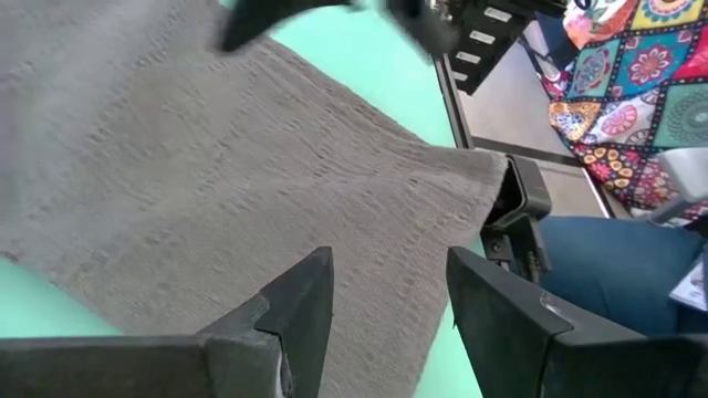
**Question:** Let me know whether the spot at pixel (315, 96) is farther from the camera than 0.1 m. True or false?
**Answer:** true

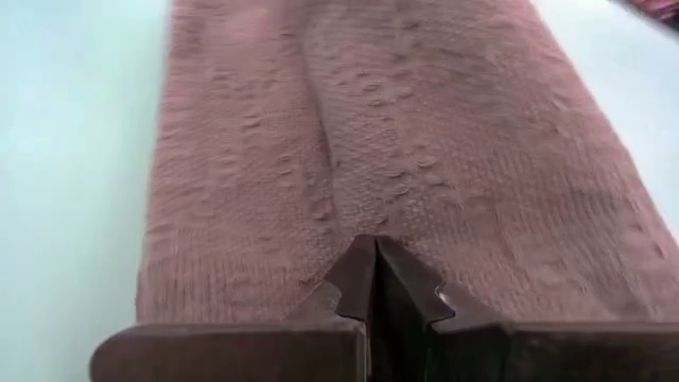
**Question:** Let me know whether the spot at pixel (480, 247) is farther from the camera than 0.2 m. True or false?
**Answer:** false

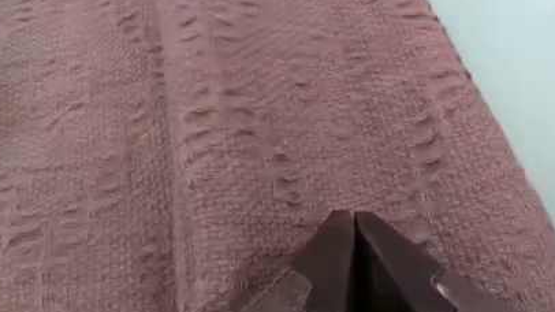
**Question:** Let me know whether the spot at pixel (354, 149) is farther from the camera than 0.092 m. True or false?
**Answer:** true

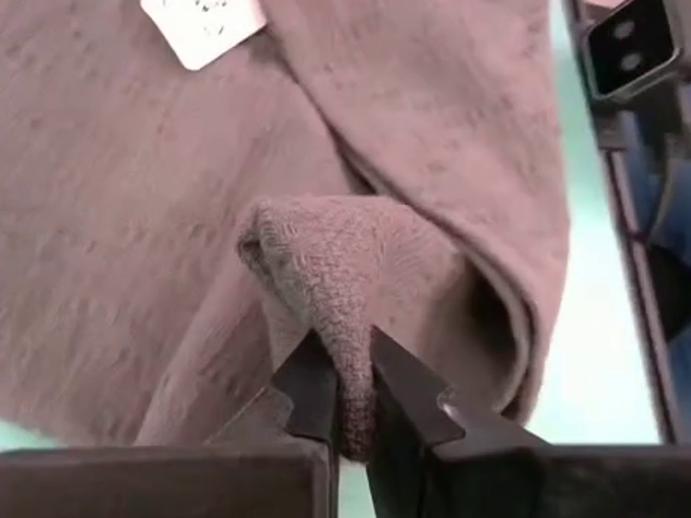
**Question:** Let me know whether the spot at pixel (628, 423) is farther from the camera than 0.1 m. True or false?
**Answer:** true

